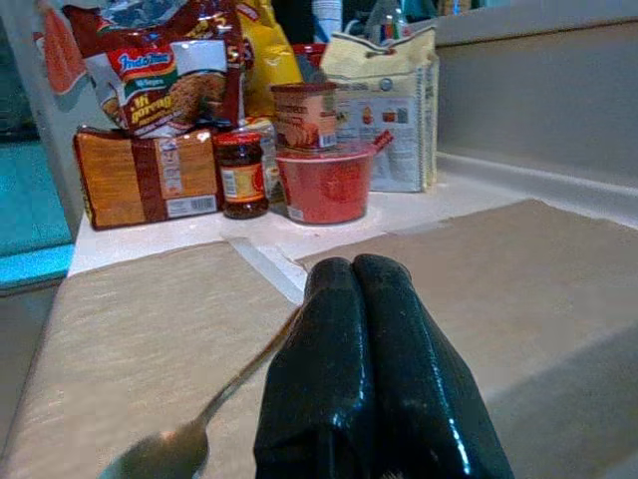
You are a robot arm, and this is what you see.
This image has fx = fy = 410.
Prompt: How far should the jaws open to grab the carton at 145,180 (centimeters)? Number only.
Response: 10.4

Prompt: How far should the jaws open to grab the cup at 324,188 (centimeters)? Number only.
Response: 10.4

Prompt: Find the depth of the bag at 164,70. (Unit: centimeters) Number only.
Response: 47.4

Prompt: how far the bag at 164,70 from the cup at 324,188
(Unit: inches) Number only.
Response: 9.2

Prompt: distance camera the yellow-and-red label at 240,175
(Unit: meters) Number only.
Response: 0.503

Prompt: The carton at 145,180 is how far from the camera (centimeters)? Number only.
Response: 50.1

